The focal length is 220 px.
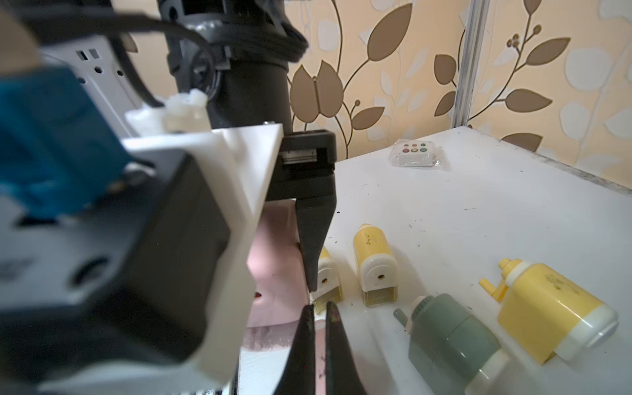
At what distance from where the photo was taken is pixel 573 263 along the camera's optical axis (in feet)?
1.007

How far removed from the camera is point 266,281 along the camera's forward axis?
123 mm

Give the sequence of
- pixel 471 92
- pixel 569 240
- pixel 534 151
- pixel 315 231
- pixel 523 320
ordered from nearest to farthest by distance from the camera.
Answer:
pixel 315 231, pixel 523 320, pixel 569 240, pixel 534 151, pixel 471 92

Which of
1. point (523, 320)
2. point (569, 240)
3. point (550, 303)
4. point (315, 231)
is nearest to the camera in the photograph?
point (315, 231)

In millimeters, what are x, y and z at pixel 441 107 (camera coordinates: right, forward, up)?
(398, 737, 267)

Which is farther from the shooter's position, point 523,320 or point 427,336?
point 523,320

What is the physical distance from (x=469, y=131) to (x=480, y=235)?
17.56 inches

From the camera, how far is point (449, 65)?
67.7 cm

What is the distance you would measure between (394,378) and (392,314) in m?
0.067

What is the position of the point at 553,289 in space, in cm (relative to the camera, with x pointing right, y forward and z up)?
(22.0, 20.9, -8.5)

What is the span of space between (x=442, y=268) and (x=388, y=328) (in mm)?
123

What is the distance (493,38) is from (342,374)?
2.715ft

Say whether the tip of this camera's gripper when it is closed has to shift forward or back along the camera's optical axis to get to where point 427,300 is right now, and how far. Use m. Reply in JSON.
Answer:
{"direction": "forward", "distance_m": 0.132}

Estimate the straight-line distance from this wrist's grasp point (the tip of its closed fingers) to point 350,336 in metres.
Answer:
0.226

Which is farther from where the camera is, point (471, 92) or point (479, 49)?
point (471, 92)

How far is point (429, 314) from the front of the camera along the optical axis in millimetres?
213

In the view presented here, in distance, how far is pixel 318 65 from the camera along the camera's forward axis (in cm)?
58.1

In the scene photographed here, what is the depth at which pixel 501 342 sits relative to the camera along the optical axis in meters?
0.251

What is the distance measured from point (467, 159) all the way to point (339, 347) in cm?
62.2

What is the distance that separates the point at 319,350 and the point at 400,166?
0.501m

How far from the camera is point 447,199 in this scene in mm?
455

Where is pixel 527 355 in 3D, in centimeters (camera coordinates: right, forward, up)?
(22.3, 23.9, -16.3)

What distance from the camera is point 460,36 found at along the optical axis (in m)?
0.645

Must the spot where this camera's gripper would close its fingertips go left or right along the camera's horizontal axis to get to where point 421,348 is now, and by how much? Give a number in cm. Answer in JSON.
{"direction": "right", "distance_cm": 10.0}

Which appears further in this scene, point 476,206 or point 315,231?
point 476,206

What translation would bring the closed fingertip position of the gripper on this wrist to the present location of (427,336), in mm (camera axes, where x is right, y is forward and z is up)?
(100, 116, -77)

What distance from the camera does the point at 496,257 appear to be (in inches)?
13.17
